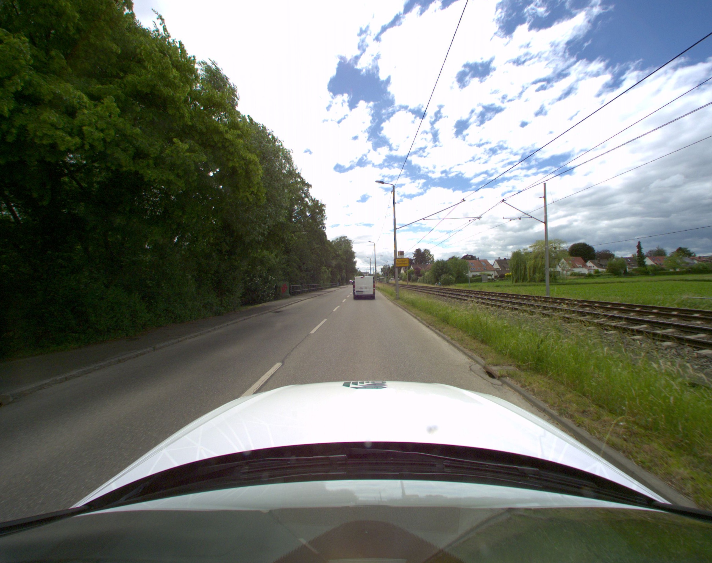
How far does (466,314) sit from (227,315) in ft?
38.9

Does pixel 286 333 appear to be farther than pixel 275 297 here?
No

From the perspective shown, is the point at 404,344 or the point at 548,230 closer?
the point at 404,344

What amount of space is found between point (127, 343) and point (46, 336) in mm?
3123

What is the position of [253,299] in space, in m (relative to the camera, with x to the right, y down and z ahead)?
(-10.23, 1.85, 25.38)

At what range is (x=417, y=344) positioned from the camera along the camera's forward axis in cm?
644

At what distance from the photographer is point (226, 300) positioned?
14692 mm

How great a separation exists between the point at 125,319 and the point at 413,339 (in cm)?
898

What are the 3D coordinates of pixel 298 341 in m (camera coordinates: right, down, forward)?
(-1.60, 1.57, 6.84)

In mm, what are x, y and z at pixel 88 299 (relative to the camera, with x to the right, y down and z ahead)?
(-7809, 561, 7626)

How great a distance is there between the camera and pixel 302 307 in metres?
16.8

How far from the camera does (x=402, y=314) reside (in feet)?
38.8

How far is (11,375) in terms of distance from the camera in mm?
4901

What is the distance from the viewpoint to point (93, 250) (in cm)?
942

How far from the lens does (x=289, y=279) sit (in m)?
33.1

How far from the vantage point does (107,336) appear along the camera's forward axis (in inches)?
315

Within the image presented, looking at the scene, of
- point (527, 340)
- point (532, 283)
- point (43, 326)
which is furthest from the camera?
point (532, 283)

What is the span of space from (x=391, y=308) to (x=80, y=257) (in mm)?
12072

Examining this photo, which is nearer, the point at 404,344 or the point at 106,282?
the point at 404,344

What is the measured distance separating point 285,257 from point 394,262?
536 inches

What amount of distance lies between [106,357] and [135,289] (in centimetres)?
523

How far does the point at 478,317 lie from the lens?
6.71 m

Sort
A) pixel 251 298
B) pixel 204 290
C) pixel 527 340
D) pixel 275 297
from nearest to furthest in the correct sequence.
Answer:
pixel 527 340 < pixel 204 290 < pixel 251 298 < pixel 275 297
